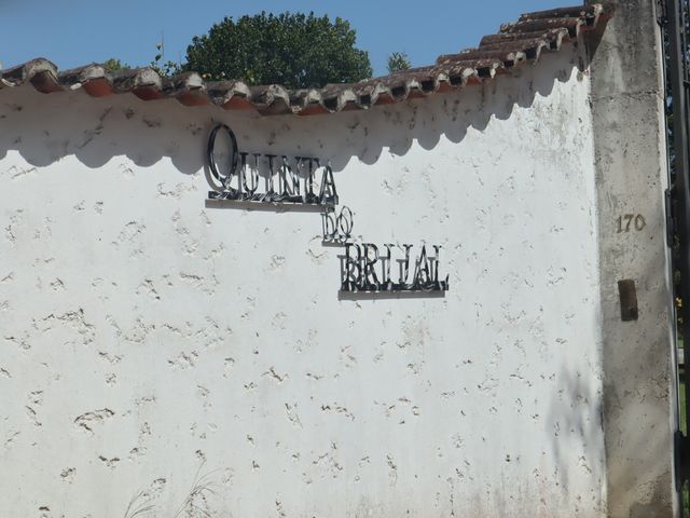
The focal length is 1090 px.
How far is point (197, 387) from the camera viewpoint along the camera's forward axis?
529 centimetres

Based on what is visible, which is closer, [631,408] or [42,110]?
[42,110]

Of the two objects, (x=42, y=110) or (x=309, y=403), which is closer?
(x=42, y=110)

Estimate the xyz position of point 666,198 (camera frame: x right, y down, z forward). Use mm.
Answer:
(2399, -454, 8102)

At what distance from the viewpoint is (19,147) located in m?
4.64

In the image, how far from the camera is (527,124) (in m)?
7.64

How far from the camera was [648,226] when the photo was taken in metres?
8.05

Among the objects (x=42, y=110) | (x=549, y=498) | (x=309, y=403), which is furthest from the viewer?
(x=549, y=498)

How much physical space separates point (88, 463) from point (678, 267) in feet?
16.7

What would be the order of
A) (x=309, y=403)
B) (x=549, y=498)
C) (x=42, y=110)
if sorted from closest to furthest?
1. (x=42, y=110)
2. (x=309, y=403)
3. (x=549, y=498)

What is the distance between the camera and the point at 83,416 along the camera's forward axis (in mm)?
4809

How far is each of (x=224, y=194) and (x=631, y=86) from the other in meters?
3.96

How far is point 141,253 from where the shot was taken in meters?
5.07

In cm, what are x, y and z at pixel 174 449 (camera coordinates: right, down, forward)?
(-81, 90, 516)

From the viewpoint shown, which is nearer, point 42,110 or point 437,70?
point 42,110

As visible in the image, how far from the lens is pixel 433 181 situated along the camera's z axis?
6.79 m

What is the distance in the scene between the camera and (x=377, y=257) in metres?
6.33

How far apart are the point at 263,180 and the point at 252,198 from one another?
13cm

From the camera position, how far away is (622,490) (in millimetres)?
8047

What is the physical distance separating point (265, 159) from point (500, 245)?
2207 mm

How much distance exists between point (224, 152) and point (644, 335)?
3912 mm

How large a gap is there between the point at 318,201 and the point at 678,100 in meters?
3.40

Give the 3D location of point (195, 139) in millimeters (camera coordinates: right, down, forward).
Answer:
(-738, -589, 5371)
